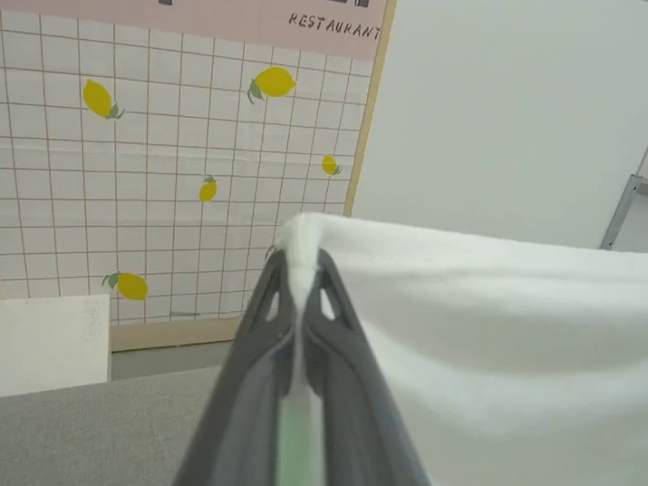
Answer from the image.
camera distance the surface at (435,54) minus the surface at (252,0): 37.5 centimetres
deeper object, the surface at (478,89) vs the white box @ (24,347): the surface at (478,89)
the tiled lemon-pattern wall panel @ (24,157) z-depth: 65.5 centimetres
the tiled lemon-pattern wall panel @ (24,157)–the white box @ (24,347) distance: 30.2 centimetres
